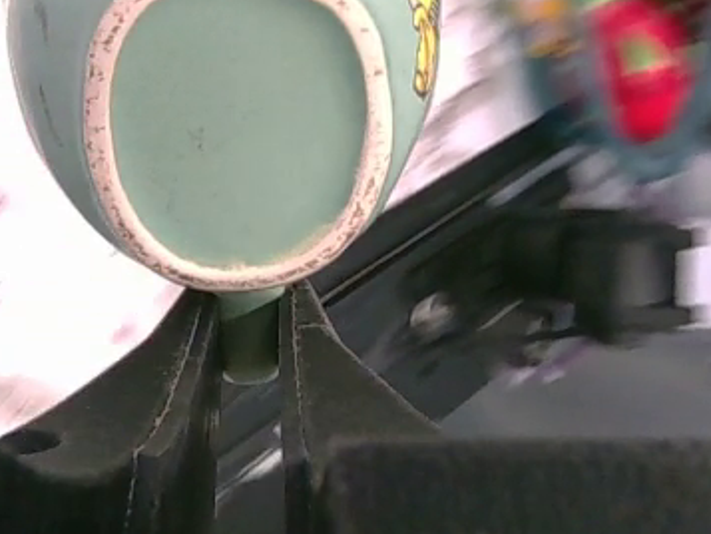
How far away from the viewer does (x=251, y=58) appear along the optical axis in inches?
3.70

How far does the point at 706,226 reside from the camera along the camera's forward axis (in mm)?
483

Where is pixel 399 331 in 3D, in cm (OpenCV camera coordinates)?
(2.9, 4.4, 55.3)

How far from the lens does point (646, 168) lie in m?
0.588

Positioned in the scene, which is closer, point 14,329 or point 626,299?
point 14,329

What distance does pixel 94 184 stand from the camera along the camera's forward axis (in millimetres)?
100

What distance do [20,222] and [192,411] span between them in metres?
0.326

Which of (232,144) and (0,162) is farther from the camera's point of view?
(0,162)

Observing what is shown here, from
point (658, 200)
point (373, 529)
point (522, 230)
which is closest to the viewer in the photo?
point (373, 529)

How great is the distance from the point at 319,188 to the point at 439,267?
466 mm

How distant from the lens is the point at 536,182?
627 millimetres

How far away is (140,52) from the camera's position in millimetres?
91

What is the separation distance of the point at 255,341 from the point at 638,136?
523 mm

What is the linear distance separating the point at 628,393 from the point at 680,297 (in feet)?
0.873

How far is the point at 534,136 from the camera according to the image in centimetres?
62.1

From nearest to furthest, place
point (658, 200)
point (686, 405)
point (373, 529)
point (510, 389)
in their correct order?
1. point (373, 529)
2. point (510, 389)
3. point (658, 200)
4. point (686, 405)

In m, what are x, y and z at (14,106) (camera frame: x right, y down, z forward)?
(-0.171, -0.080, 0.373)

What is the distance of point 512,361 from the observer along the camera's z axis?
625mm

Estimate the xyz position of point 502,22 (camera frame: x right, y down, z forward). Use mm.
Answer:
(112, -186, 591)

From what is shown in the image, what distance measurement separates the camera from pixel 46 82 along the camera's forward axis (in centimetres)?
9.7

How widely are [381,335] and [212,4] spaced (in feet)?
1.517

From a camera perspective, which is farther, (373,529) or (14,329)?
(14,329)

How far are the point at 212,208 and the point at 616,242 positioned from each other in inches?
16.88
